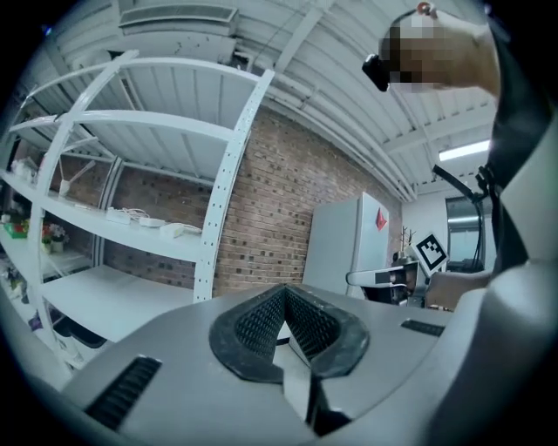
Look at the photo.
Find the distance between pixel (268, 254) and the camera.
Around 1.16 meters.
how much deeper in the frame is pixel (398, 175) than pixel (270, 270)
Close to 0.66 meters.
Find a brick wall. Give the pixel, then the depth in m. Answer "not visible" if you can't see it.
(280, 218), 1.23 meters
